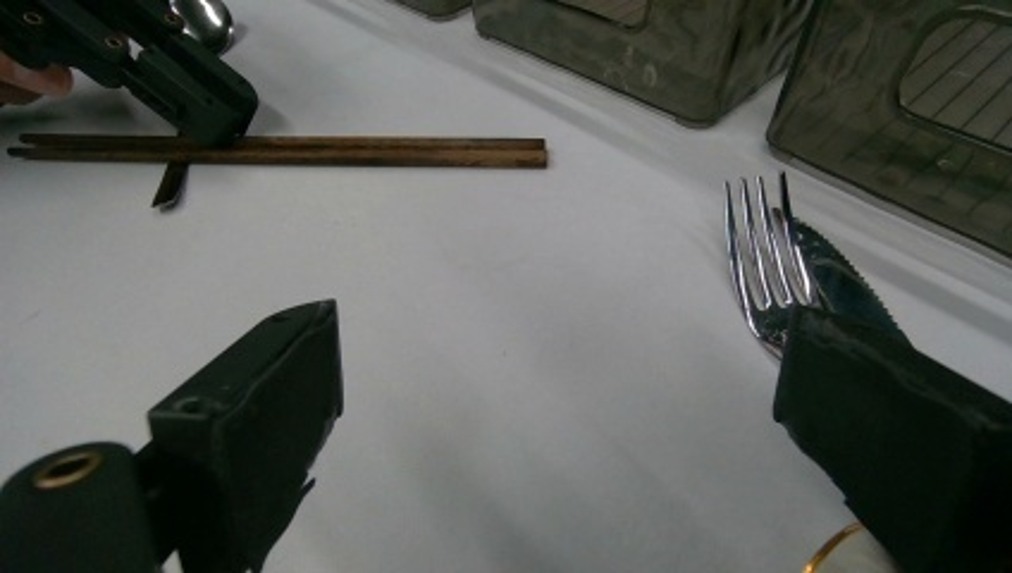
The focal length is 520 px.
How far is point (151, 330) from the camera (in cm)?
17.3
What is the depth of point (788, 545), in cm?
11.5
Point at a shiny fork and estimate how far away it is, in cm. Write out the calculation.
Location: (772, 278)
Endpoints: (733, 275), (800, 257)
Span in pixels = √((800 - 733)² + (275 - 257)²) = 69 px
Real span ≈ 2.3 cm
Depth = focal length × real span / span in pixels = 520 × 2.3 / 69 = 17.3 cm
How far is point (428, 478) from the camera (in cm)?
13.3
